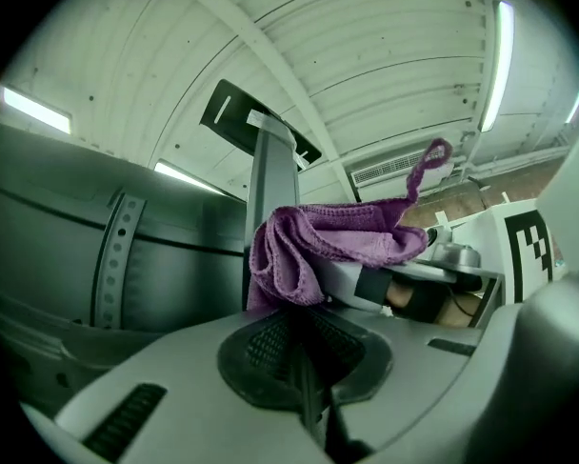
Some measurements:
The depth of the purple cloth at (x=317, y=244) is 7.7 centimeters.
Measured from the camera, the farther of the gray stand post at (x=272, y=181) and the spot at pixel (x=377, y=293) is the gray stand post at (x=272, y=181).
The estimated depth of the spot at pixel (x=340, y=131) from the camera is 123.3 centimeters.
Depth comparison of the spot at pixel (x=343, y=201) and the spot at pixel (x=278, y=199): the farther is the spot at pixel (x=343, y=201).
The spot at pixel (x=396, y=152) appears at a camera distance of 140.8 centimeters.
Looking through the camera, the spot at pixel (x=274, y=201) is about 15.5 centimeters away.
Seen from the camera, the spot at pixel (x=236, y=245) lies at a depth of 22.4 centimeters.
